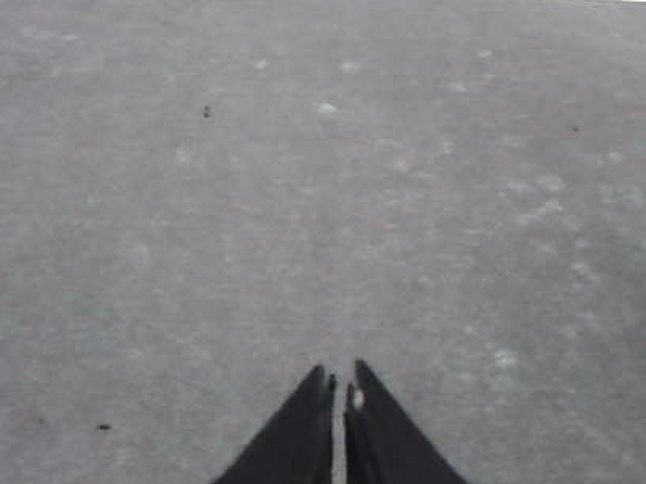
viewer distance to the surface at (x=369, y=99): 486 mm
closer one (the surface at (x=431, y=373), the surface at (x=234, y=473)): the surface at (x=234, y=473)
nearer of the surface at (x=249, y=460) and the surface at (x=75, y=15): the surface at (x=249, y=460)
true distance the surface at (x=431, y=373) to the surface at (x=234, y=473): 200 mm
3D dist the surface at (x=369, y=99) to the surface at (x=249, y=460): 414 mm
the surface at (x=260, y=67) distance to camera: 522 mm
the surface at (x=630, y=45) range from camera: 598 mm
